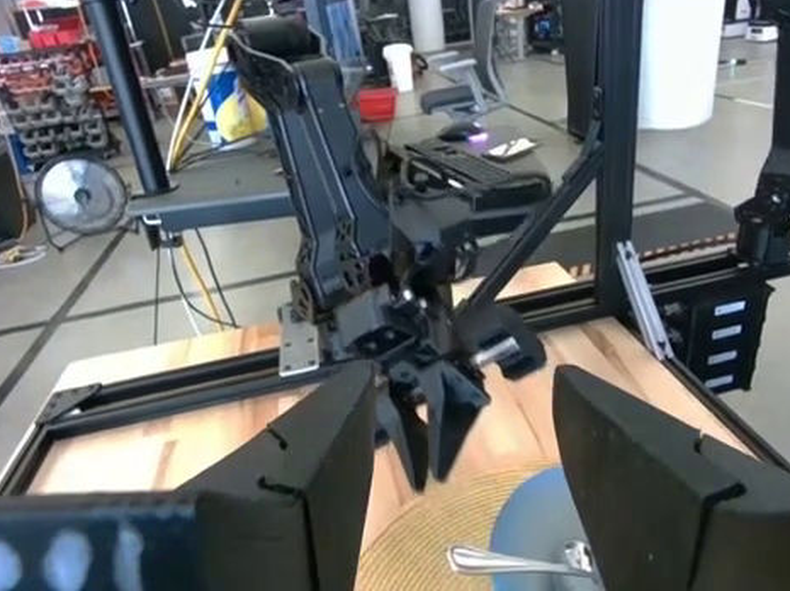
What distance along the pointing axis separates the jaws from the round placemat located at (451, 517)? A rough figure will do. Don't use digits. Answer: Twelve inches.
